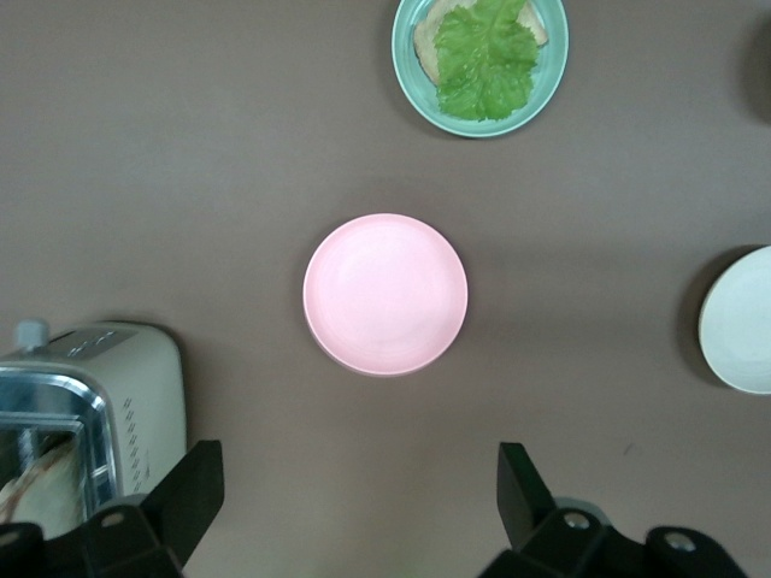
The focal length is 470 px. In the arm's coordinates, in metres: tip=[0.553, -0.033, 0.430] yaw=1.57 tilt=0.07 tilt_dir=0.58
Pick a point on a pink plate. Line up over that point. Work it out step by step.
Pink plate: at (383, 292)
Spot straight below the gripper: (368, 296)
Offset right in the picture ≈ 0.019 m
Offset up in the picture ≈ 0.005 m
Picture right, in the arm's axes = (cos(yaw), sin(yaw)) = (cos(1.57), sin(1.57)) = (0.001, 1.000)
Picture up, in the arm's axes = (-sin(yaw), cos(yaw)) = (-1.000, 0.001)
Move = offset right × picture right + offset up × picture up = 0.019 × (0.001, 1.000) + 0.005 × (-1.000, 0.001) = (-0.005, 0.019) m
New position = tip + move = (0.553, -0.033) + (-0.005, 0.019) = (0.548, -0.014) m
Distance to move = √((-0.005)² + 0.019²) = 0.01965 m
Lined up to begin with (within 0.02 m)? 0.01965 < 0.02, so yes
